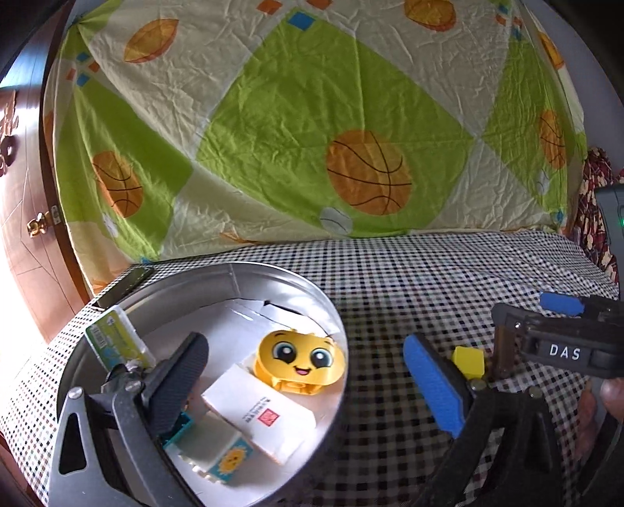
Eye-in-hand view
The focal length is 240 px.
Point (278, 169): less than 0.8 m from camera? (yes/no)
yes
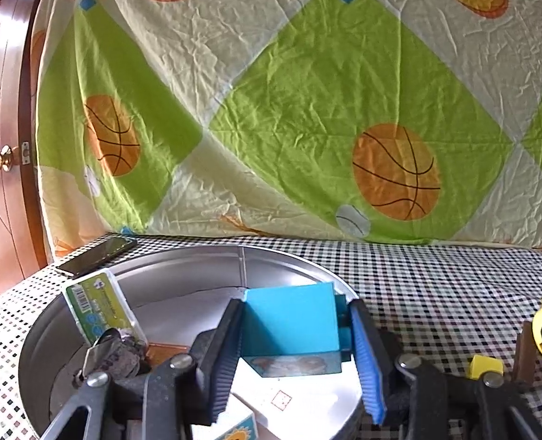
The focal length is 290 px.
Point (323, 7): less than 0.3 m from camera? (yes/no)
no
